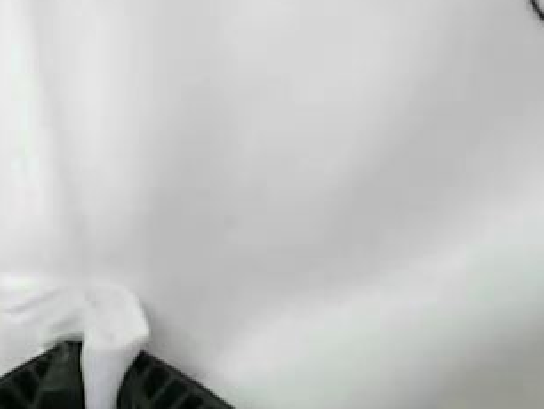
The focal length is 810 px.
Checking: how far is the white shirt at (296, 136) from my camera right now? Around 4.6 in.
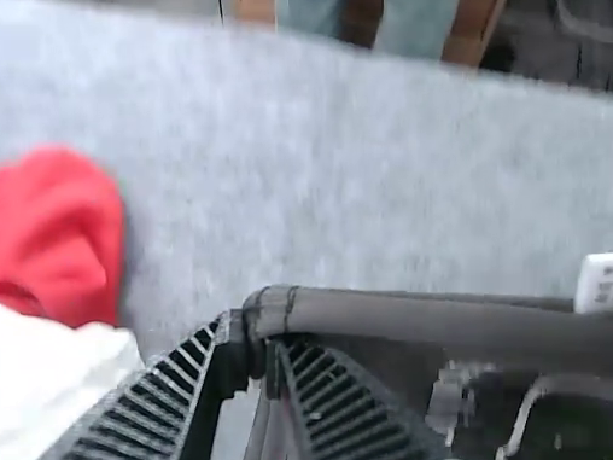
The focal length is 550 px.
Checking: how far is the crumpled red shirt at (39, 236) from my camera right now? Around 9.6 in.
